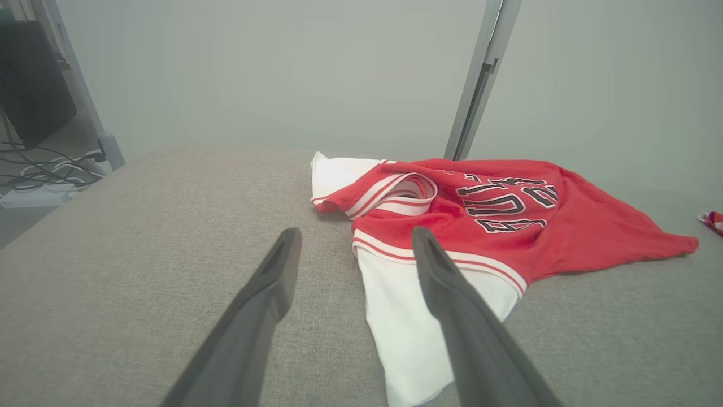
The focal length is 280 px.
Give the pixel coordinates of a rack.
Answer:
[39, 113]

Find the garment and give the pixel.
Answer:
(508, 220)

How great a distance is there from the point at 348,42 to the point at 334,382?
651 millimetres

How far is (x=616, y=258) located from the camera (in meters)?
0.278

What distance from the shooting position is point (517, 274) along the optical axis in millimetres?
226

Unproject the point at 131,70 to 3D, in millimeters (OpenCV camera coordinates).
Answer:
(-546, -309, 653)

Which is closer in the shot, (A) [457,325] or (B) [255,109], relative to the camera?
(A) [457,325]

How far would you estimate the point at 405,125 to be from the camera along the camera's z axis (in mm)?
739

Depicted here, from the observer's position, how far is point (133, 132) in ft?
2.452

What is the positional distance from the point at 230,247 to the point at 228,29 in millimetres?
573

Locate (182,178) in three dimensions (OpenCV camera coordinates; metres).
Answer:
(-0.227, -0.026, 0.358)

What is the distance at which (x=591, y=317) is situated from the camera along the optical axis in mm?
226

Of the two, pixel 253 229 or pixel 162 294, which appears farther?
pixel 253 229

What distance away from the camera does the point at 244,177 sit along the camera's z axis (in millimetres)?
367

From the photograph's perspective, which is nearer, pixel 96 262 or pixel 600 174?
pixel 96 262

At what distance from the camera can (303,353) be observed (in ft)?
0.622

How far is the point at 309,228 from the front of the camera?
0.284m

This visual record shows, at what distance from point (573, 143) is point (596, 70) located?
0.189 meters

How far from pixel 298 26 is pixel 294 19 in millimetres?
16
